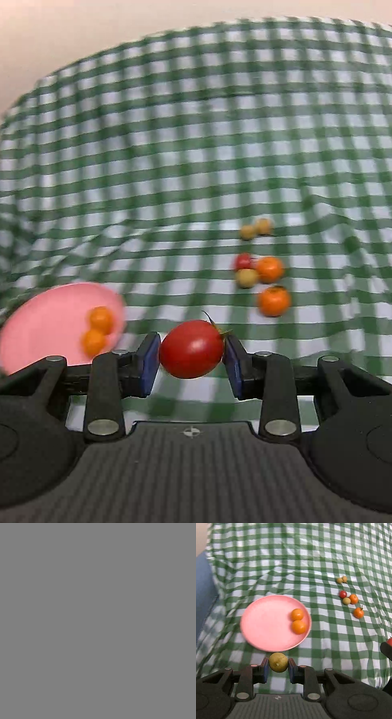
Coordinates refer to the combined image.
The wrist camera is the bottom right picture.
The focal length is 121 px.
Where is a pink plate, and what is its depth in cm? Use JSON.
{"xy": [266, 623], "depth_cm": 35.1}
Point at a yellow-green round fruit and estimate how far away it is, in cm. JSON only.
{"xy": [278, 663], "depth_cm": 13.1}
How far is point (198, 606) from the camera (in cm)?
29.1
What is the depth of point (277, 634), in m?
0.332
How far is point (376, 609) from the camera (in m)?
0.373
